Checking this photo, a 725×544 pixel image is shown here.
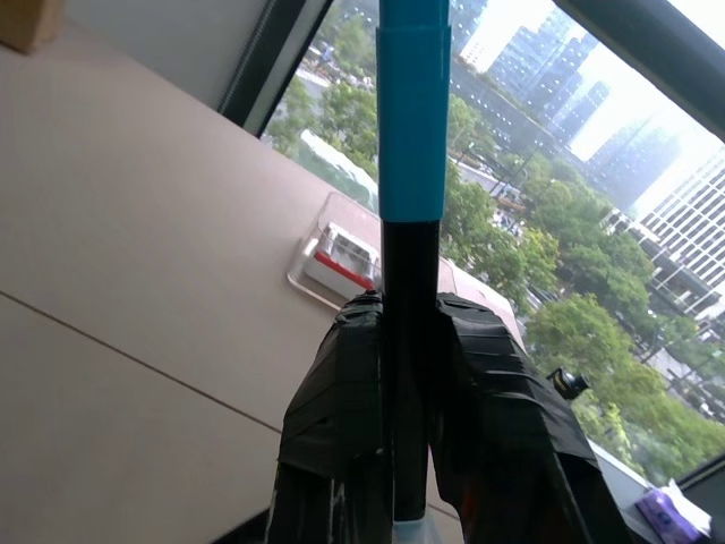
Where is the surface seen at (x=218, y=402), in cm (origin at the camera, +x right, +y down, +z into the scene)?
(-8.4, 8.0, 27.0)

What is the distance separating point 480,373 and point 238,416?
23.7cm

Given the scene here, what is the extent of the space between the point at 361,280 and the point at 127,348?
0.217m

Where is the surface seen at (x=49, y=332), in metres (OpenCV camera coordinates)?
(-0.167, 0.033, 0.240)

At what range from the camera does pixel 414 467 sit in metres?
0.091

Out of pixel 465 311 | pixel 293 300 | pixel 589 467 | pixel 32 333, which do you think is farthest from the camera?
pixel 293 300

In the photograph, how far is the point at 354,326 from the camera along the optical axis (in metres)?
0.075

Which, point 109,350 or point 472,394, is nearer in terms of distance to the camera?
point 472,394

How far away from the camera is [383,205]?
0.079 meters

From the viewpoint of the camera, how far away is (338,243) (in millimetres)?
472

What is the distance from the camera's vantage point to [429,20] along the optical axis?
0.220 ft

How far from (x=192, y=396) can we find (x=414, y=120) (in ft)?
0.782

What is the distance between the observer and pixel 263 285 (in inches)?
15.14

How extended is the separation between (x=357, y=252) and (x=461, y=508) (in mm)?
420

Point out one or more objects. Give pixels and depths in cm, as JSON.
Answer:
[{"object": "pen", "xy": [410, 115], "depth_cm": 7.2}]

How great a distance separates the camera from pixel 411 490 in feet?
0.306

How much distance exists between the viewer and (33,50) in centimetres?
46.0

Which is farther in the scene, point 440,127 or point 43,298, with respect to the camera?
point 43,298
